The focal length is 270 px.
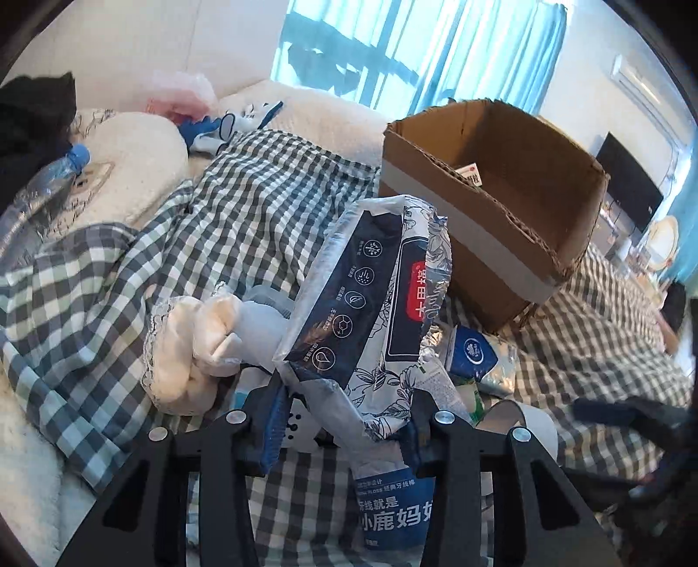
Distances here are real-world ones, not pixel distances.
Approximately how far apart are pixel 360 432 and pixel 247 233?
0.752ft

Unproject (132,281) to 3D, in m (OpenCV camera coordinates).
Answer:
(-0.128, -0.012, 0.132)

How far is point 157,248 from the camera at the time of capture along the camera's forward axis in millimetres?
167

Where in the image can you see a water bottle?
(48,183)

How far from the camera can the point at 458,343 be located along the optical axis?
0.715 ft

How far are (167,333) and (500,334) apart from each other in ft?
1.027

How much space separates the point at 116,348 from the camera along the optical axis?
0.112m

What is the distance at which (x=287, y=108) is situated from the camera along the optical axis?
1.515 ft

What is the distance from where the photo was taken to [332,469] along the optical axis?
164 millimetres

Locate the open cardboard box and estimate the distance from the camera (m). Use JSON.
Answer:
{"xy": [493, 210], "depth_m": 0.172}

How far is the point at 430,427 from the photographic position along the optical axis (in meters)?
0.073

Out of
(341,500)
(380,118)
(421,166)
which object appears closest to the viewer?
(341,500)

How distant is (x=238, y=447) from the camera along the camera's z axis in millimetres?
66

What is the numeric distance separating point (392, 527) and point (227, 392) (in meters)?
0.142

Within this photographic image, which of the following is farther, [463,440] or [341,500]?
[341,500]

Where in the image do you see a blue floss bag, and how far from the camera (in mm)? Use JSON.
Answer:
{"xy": [393, 510], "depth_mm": 111}

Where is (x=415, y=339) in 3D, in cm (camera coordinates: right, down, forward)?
(2.7, 1.4, 8.9)

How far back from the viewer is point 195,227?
8.64 inches

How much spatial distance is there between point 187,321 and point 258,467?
0.115 meters

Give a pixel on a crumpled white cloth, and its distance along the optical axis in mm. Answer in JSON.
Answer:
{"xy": [196, 349], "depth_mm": 144}

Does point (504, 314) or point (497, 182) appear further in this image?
point (497, 182)
